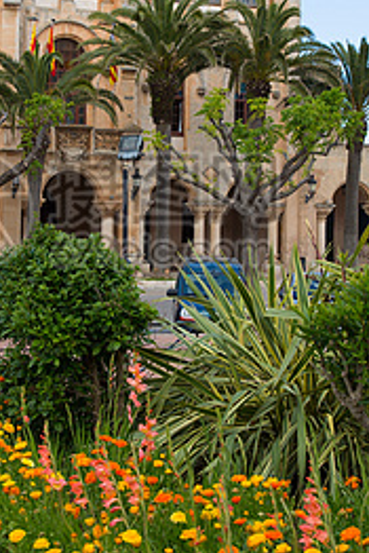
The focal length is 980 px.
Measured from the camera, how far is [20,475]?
18.8 ft

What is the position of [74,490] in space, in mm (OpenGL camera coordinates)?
(-527, -1020, -4753)

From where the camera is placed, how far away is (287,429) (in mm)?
5399

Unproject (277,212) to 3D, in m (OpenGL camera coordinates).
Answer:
(3.93, 2.77, -42.40)

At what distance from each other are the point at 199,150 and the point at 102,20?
8.03m

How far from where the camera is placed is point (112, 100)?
123 feet

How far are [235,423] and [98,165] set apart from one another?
34206mm

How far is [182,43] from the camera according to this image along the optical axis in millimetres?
32803

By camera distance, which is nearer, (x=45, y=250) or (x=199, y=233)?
(x=45, y=250)

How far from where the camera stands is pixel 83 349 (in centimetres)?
658

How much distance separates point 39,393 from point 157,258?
3183 centimetres

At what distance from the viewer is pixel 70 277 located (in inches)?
262

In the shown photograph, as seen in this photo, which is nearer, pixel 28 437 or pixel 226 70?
pixel 28 437

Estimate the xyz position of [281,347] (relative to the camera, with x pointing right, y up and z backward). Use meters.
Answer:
(0.60, -0.44, -6.27)

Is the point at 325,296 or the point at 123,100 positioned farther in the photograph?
the point at 123,100

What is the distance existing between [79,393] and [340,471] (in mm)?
1980

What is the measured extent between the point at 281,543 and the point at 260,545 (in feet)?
0.88

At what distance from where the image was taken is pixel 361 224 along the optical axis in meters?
46.3

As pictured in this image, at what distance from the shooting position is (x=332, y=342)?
190 inches

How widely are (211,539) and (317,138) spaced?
27992 mm

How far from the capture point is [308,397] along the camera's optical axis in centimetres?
581

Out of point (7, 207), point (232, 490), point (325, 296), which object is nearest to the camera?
point (232, 490)

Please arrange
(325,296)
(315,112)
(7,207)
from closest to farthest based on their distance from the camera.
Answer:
(325,296), (315,112), (7,207)
